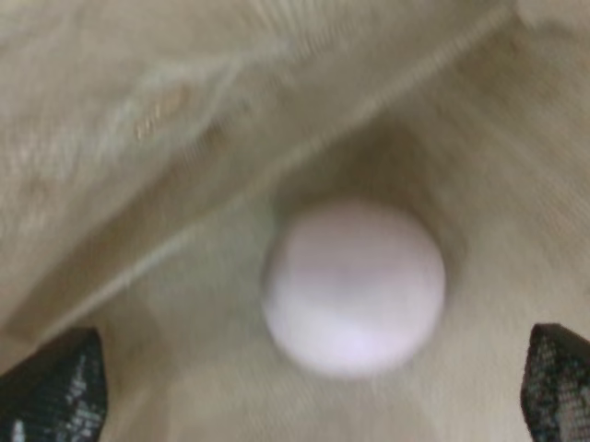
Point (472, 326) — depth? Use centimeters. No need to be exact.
Roughly 22 centimeters from the viewpoint.
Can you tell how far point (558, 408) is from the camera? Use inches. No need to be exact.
The depth is 4 inches.
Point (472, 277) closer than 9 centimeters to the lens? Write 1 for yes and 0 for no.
0
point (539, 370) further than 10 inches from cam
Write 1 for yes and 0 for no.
0
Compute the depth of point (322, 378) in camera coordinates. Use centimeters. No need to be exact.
Roughly 23 centimeters.
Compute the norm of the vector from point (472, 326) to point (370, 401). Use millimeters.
Around 50 millimeters.
